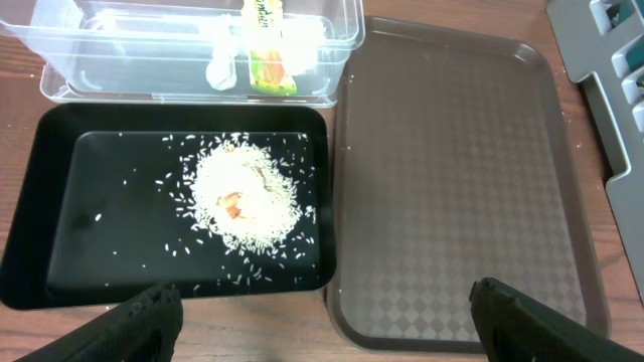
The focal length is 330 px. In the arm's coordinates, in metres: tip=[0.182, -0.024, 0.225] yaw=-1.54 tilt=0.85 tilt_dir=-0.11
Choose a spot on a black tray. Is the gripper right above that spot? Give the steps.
Black tray: at (82, 260)
Where the gripper would land: (284, 306)
Error right in the image ~ -0.188 m
Error up in the image ~ 0.036 m
Image right, in the arm's axes = (cos(yaw), sin(yaw)) = (cos(-1.54), sin(-1.54)) = (0.031, -1.000)
Image up, in the arm's axes = (-sin(yaw), cos(yaw)) = (1.000, 0.031)
Move = error right * image right + error up * image up = -0.188 * (0.031, -1.000) + 0.036 * (1.000, 0.031) = (0.030, 0.189) m
New position = tip + move = (0.182, -0.024) + (0.030, 0.189) = (0.212, 0.165) m
Length of the move = sqrt(0.030**2 + 0.189**2) = 0.191 m
Lined up (within 0.02 m)? 0.191 >= 0.02, so no
